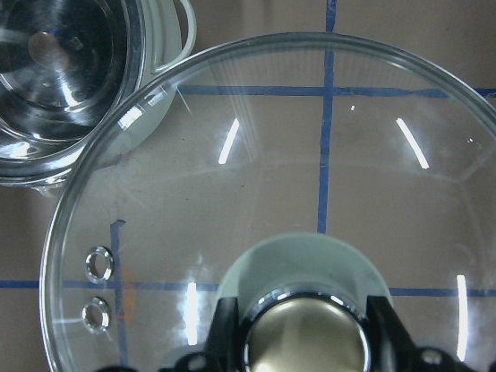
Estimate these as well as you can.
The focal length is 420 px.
> Please estimate the fingertips' distance from the lid at (293, 134). Use cm. A rough figure will do.
That's about 31 cm.
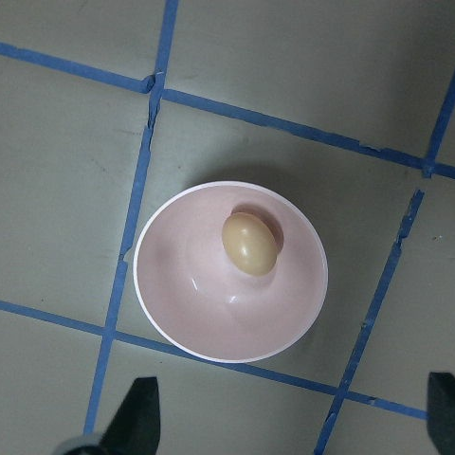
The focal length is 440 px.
> Please estimate the fingertips' distance from the egg. Use cm. A rough figure will do.
That's about 21 cm.
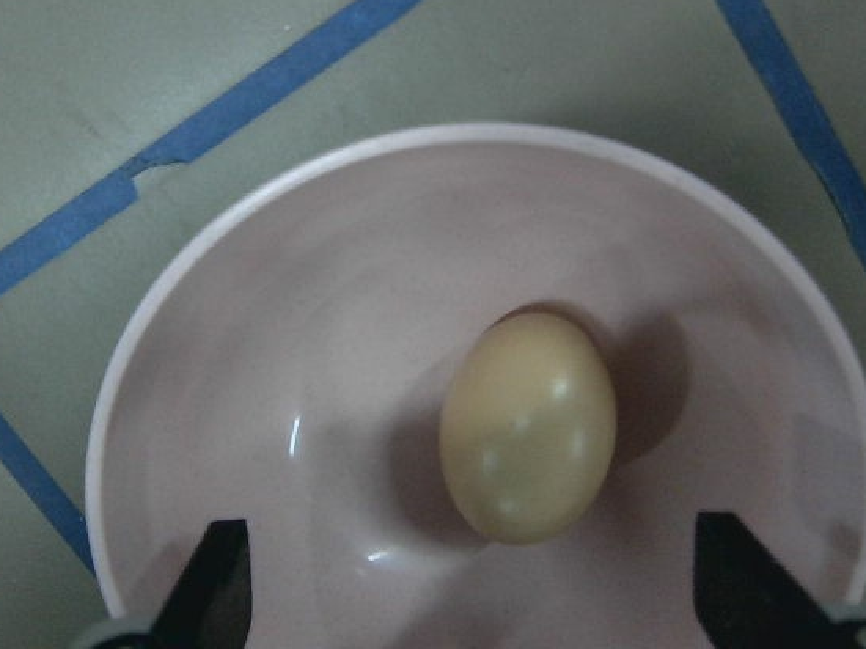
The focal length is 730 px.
> Please estimate the fingertips' distance from the egg. Use cm. A rough figure will do.
That's about 3 cm.
